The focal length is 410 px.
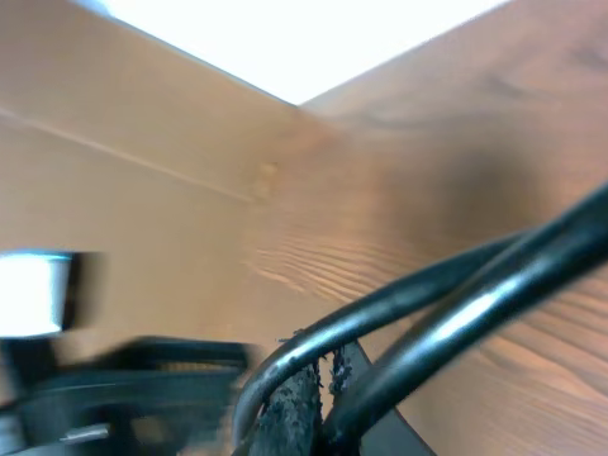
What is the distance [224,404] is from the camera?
0.586ft

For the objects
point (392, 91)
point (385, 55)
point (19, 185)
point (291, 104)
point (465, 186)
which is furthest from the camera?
point (291, 104)

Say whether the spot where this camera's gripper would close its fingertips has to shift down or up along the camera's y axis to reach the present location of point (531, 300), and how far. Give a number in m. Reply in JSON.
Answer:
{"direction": "up", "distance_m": 0.025}

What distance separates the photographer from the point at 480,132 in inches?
14.85

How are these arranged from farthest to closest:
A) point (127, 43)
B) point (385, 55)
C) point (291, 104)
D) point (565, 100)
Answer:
1. point (291, 104)
2. point (127, 43)
3. point (385, 55)
4. point (565, 100)

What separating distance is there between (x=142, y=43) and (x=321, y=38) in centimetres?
34.2

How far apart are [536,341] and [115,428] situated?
0.259m

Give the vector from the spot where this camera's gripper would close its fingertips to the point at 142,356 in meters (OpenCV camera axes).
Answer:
(-0.095, 0.040, 0.145)

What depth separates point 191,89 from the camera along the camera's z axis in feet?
2.504

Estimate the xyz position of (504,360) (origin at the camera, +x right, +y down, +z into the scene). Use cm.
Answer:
(14.5, 9.5, 29.1)

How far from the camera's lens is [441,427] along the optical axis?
1.046 feet

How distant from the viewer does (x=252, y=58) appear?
70.6cm

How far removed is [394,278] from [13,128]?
629 millimetres

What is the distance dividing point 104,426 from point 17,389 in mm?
51

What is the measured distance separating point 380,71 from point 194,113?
0.368 m

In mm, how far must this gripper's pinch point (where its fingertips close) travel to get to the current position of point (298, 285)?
495

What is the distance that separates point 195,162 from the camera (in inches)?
30.48

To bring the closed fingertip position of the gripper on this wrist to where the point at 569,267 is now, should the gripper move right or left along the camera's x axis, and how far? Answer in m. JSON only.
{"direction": "right", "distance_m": 0.030}

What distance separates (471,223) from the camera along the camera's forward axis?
0.354m

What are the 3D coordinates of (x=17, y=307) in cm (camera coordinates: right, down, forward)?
(-13.5, 3.7, 19.5)

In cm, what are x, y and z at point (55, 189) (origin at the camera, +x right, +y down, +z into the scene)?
(-40.6, -6.3, 67.7)

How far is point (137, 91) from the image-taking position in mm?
723

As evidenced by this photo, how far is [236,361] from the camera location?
9.46 inches

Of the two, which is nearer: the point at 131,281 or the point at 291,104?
the point at 131,281

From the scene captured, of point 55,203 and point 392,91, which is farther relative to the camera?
point 55,203

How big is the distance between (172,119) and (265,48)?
0.219 metres

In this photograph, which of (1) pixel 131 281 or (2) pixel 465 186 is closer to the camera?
(2) pixel 465 186
